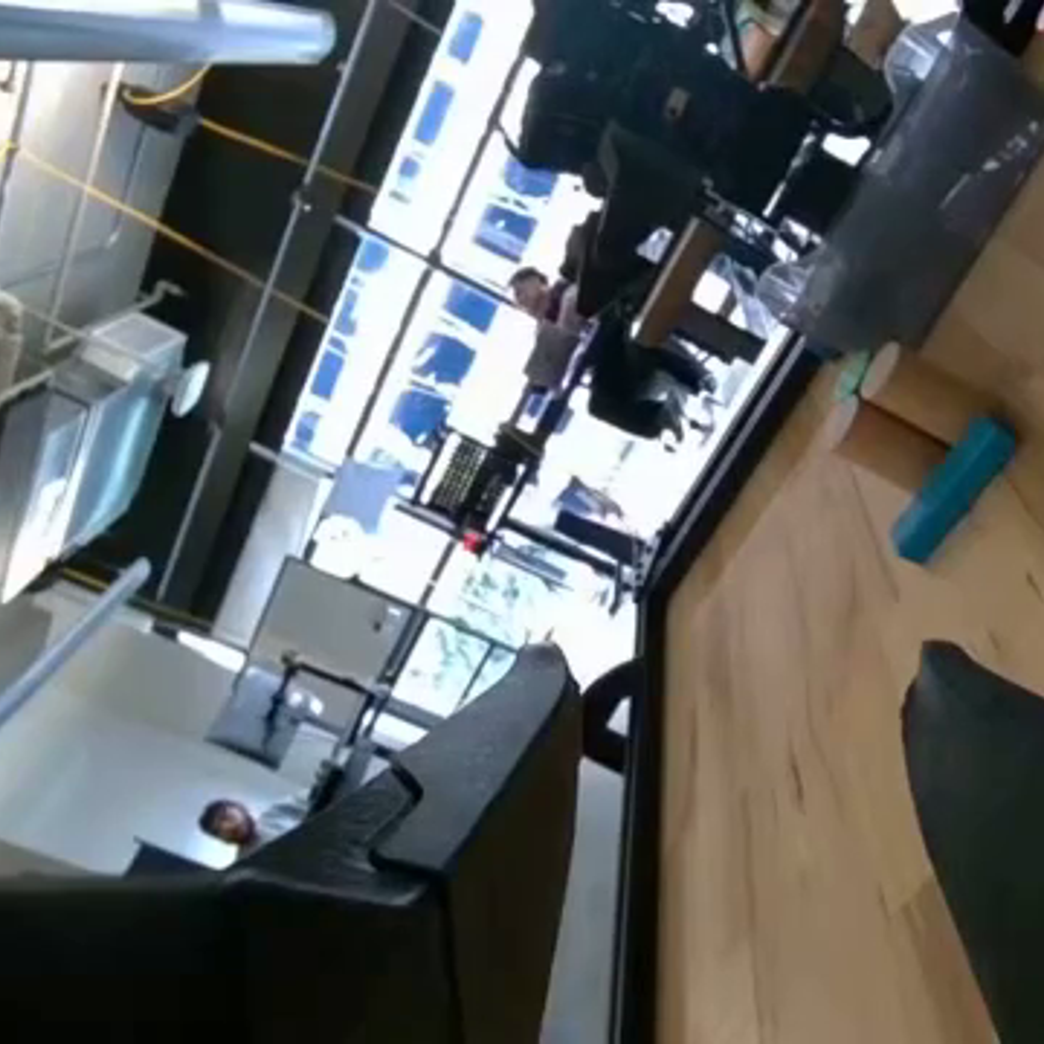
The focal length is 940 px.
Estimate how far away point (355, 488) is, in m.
4.14
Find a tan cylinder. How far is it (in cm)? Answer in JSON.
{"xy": [871, 439], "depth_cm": 46.1}
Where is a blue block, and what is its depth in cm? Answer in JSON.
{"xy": [975, 462], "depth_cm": 40.1}
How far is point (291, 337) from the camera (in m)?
4.31
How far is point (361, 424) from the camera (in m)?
4.37
